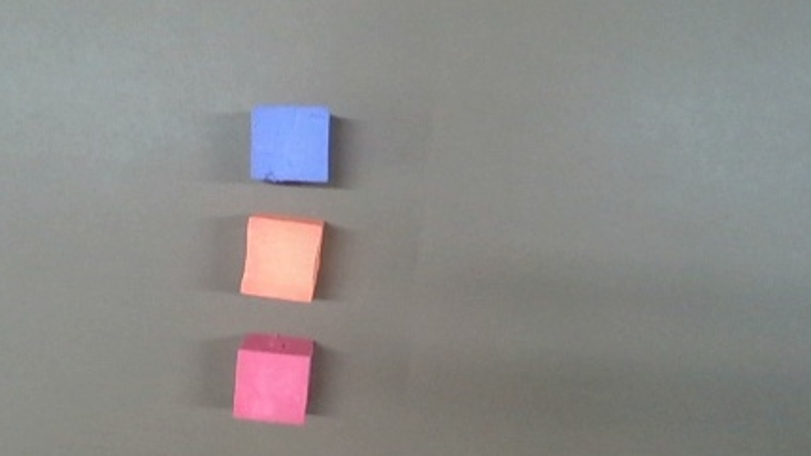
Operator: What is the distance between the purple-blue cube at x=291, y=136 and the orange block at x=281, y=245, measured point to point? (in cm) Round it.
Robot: Approximately 9 cm.
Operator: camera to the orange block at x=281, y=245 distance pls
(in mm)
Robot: Approximately 589 mm.
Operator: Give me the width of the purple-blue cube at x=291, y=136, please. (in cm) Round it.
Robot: Approximately 6 cm.
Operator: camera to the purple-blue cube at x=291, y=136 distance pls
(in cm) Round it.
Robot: Approximately 58 cm.
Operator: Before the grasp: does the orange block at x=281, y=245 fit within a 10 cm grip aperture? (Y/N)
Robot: Y.
